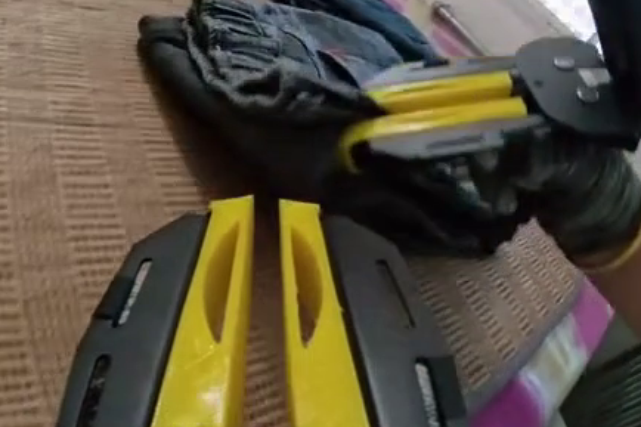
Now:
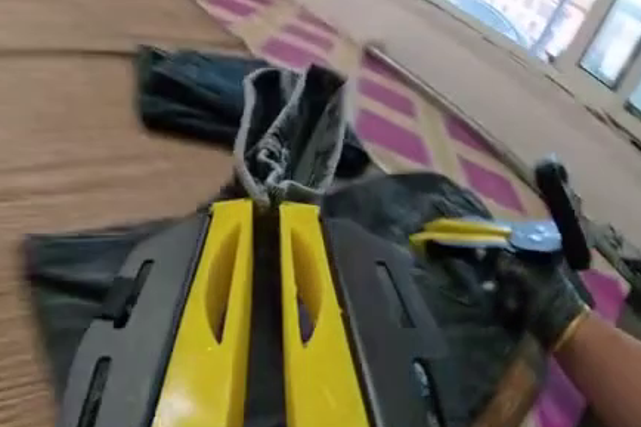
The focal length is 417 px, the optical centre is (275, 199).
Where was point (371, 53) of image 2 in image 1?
[440, 13]
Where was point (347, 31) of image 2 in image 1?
out of view
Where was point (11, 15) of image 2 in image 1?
out of view
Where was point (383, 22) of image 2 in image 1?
out of view
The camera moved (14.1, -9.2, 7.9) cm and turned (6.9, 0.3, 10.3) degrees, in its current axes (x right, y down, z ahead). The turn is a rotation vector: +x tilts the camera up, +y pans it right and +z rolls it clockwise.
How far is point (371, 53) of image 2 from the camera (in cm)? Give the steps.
In image 1: (440, 13)
Lens distortion: too large to triangulate
Depth ≈ 134.9 cm
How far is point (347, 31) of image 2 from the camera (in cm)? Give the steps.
In image 1: out of view, so can't triangulate
Depth ≈ 146.5 cm
